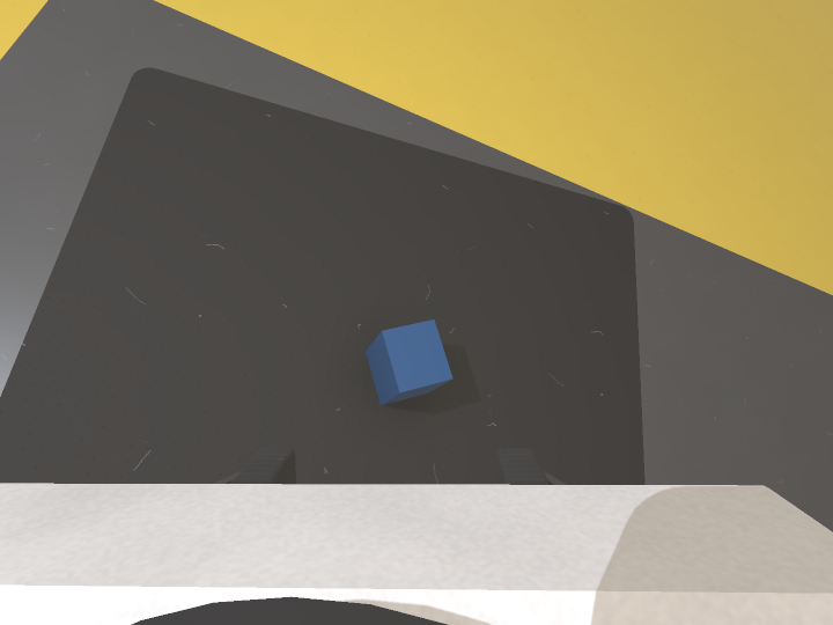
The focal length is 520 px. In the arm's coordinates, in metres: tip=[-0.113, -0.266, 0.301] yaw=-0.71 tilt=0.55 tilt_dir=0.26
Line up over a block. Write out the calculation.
Block: at (407, 361)
Where the gripper would land: (307, 489)
Gap right in the picture ≈ 0.050 m
Gap up in the picture ≈ 0.075 m
Picture right, in the arm's axes = (cos(yaw), sin(yaw)) = (cos(-0.71), sin(-0.71)) = (0.758, -0.652)
Picture up, in the arm's axes = (-sin(yaw), cos(yaw)) = (0.652, 0.758)
Move = gap right × picture right + gap up × picture up = 0.050 × (0.758, -0.652) + 0.075 × (0.652, 0.758) = (0.087, 0.024) m
Goal = tip + move = (-0.113, -0.266) + (0.087, 0.024) = (-0.026, -0.242) m
Distance to move = √(0.087² + 0.024²) = 0.090 m
Lined up before the move (within 0.02 m)? 0.090 ≥ 0.02, so no
